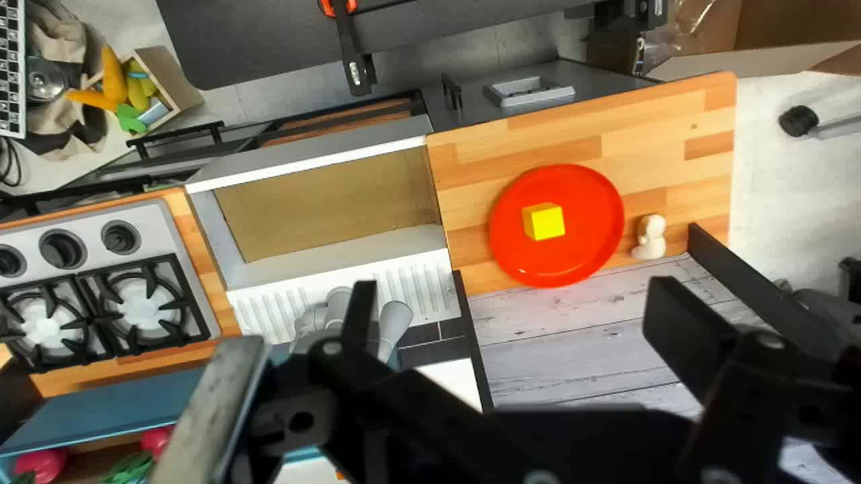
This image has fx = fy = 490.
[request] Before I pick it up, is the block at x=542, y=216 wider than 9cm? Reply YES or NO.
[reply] NO.
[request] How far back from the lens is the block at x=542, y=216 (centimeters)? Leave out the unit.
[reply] 67.0
